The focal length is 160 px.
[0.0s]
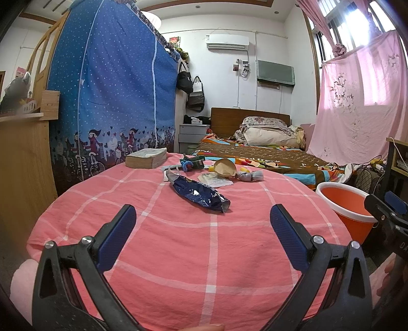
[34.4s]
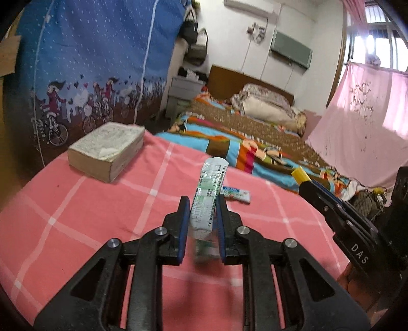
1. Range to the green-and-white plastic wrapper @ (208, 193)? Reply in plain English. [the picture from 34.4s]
Around 0.12 m.
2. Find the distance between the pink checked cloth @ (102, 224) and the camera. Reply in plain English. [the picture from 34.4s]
Maybe 0.13 m.
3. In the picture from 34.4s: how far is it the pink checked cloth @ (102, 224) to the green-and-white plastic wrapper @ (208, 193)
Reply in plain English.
Just about 0.12 m.
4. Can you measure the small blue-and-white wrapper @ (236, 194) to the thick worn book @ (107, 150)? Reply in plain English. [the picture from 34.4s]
I get 0.20 m.
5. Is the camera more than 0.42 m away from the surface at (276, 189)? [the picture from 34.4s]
No.
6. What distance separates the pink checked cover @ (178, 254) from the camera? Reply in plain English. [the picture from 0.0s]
0.16 m.
